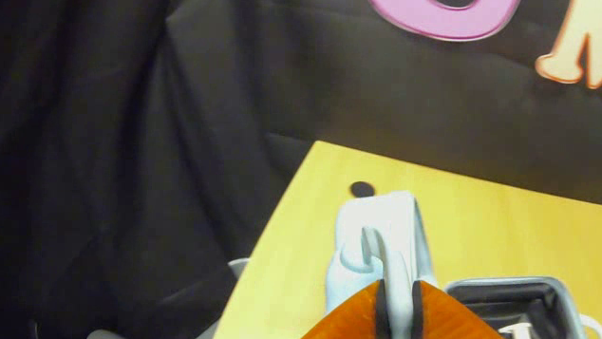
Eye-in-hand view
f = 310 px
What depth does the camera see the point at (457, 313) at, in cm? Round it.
9 cm
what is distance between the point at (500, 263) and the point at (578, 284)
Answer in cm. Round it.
19 cm
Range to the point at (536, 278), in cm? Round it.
32 cm
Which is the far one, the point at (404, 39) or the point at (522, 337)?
the point at (404, 39)
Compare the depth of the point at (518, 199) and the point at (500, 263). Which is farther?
the point at (518, 199)
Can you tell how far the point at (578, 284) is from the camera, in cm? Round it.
36 cm
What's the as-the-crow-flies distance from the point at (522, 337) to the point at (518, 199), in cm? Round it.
40 cm
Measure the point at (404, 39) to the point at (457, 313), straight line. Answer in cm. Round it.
54 cm
